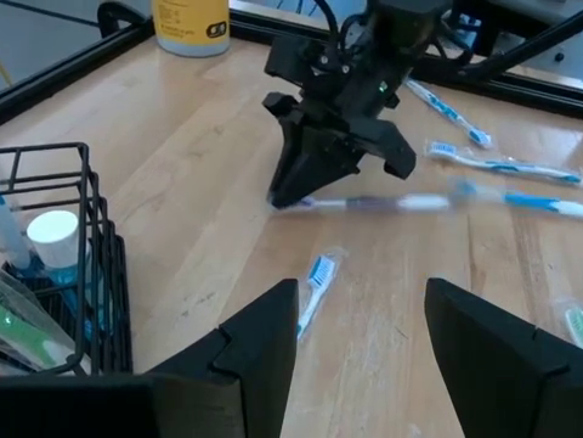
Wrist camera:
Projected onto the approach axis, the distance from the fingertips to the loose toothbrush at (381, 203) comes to twenty-eight centimetres.
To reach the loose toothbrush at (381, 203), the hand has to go right.
